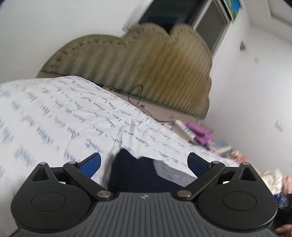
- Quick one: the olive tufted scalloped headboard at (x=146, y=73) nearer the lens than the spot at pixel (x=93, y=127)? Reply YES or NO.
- NO
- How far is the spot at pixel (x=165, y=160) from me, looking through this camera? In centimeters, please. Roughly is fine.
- 38 cm
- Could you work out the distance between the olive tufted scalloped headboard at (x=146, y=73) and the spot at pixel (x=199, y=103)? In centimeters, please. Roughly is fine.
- 101 cm
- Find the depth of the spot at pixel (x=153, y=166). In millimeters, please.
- 324 mm
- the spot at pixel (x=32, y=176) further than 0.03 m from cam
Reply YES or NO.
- YES
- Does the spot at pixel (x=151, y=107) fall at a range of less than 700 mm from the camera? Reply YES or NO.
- NO
